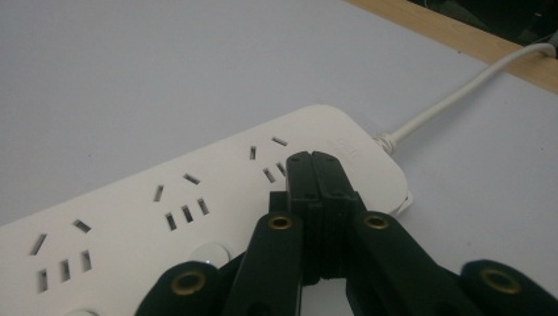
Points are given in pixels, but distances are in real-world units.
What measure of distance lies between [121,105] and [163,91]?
2.9 cm

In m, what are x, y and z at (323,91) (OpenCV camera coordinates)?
(0.032, -0.047, 0.203)

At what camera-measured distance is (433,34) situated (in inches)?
11.31

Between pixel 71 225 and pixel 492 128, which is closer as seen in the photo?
pixel 71 225

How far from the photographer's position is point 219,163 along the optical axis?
0.122m

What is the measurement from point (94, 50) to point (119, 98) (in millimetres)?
68

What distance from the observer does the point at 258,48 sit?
0.235m

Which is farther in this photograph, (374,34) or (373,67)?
(374,34)

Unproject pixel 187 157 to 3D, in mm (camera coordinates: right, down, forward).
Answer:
(-40, 0, 124)

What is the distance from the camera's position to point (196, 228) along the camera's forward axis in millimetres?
104

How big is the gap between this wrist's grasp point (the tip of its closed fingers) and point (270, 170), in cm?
1.5

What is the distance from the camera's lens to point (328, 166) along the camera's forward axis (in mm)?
90

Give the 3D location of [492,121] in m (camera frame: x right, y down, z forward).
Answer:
(0.142, -0.024, 0.188)

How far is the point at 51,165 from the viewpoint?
158mm

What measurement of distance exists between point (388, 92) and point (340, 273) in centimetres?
16.0

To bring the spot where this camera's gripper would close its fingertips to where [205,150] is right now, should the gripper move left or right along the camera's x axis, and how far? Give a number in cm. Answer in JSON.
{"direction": "left", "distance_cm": 4.1}

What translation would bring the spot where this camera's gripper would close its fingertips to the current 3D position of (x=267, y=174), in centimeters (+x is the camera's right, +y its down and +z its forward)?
(-1.3, 0.0, 0.8)

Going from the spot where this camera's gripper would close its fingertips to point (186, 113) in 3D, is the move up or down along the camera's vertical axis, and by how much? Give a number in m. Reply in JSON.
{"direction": "up", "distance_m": 0.035}

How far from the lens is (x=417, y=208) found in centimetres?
14.9

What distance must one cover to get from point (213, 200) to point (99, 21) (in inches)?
9.43

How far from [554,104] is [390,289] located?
0.775ft

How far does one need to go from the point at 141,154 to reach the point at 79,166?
33 mm

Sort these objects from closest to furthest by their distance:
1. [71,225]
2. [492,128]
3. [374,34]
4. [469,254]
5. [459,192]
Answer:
[71,225], [469,254], [459,192], [492,128], [374,34]

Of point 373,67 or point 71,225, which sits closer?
point 71,225

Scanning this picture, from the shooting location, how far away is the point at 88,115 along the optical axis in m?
0.183

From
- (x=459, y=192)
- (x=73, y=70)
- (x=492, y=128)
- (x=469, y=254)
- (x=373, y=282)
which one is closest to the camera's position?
(x=373, y=282)

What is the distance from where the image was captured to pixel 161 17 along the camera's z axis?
10.28 inches
